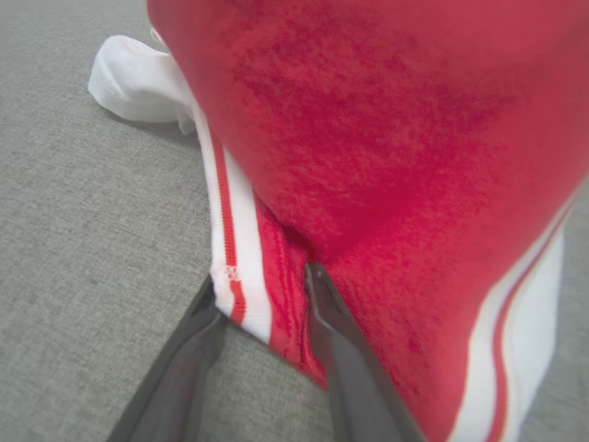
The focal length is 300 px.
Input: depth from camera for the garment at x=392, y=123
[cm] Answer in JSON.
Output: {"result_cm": 8.4}
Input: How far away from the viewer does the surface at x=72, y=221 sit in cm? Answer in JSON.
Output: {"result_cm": 10.1}
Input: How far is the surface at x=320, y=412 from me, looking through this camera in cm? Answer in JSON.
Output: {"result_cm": 7.7}
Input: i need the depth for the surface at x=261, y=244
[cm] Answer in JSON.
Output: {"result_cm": 8.8}
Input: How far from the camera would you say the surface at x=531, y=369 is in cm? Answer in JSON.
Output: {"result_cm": 8.4}
